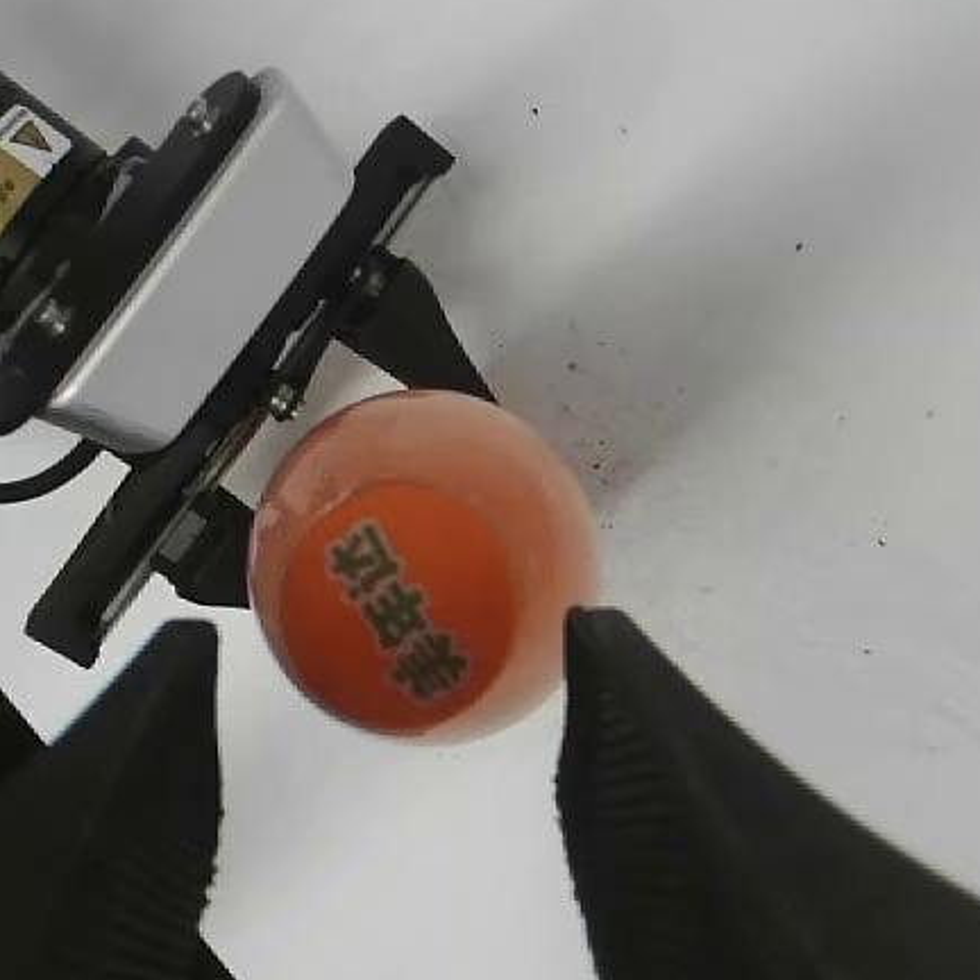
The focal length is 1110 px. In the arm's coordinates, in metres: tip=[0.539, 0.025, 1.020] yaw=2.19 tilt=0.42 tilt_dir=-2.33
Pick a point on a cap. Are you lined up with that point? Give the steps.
Cap: pixel (402, 609)
Going straight down, the gripper lands at: (397, 681)
Error right in the image ≈ 0.001 m
Error up in the image ≈ 0.009 m
Image right, in the arm's axes = (cos(yaw), sin(yaw)) = (cos(2.19), sin(2.19)) = (-0.580, 0.814)
Image up, in the arm's axes = (-sin(yaw), cos(yaw)) = (-0.814, -0.580)
Move = error right · image right + error up · image up = 0.001 · (-0.580, 0.814) + 0.009 · (-0.814, -0.580) = (-0.008, -0.004) m
Target = tip + move = (0.539, 0.025) + (-0.008, -0.004) = (0.531, 0.021) m
Length of the move = √((-0.008)² + (-0.004)²) = 0.009 m
Lined up (within 0.02 m)? 0.009 < 0.02, so yes
